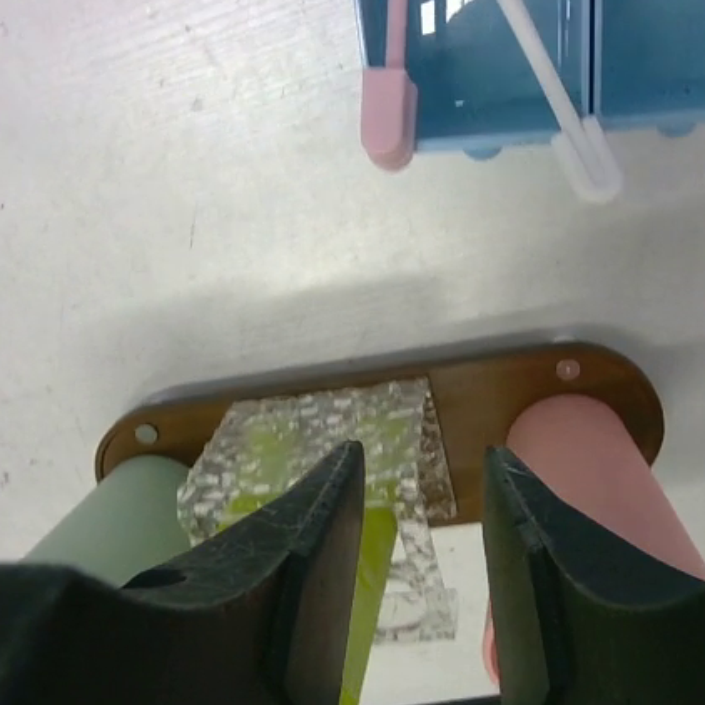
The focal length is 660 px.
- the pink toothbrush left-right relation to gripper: left
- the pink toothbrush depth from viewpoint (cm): 20.3
